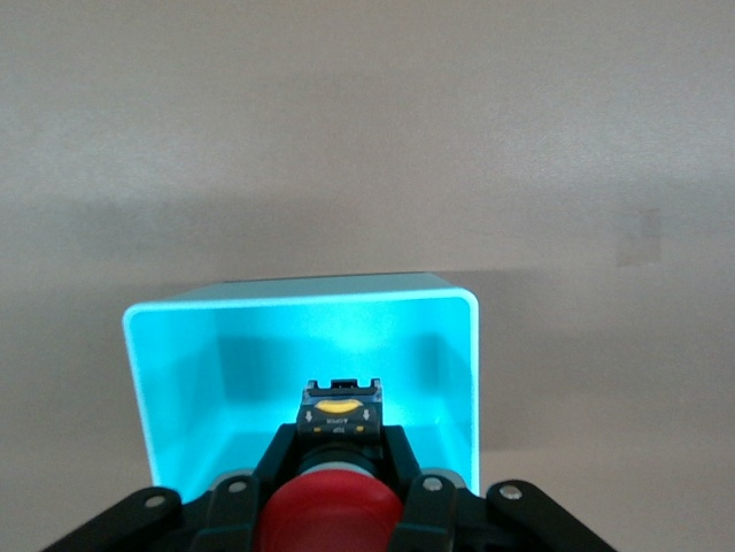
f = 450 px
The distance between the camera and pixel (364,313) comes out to 24.7 cm.
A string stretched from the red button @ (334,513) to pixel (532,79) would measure 21.5 cm.
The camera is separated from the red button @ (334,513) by 9.9 cm.
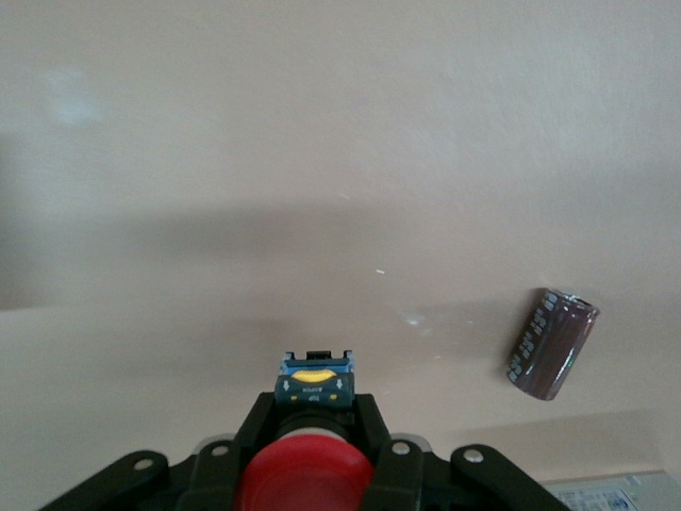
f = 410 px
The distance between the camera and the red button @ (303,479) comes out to 10.2 cm.
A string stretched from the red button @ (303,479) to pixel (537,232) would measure 20.1 cm.
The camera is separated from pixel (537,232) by 24.3 cm.
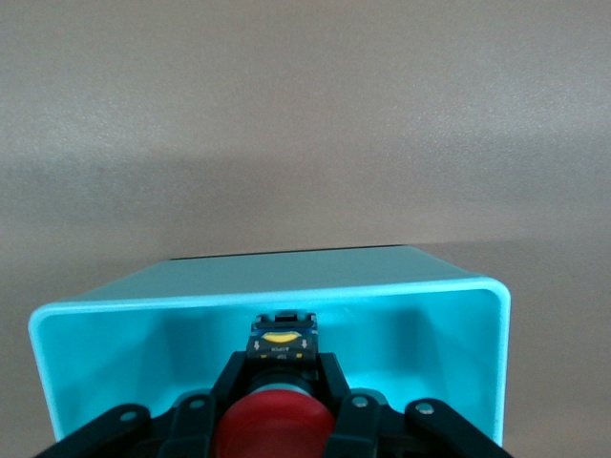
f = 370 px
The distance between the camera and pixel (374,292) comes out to 10.6 cm.
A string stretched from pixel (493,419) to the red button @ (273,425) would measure 7.2 cm.
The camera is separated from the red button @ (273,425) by 9.8 cm.
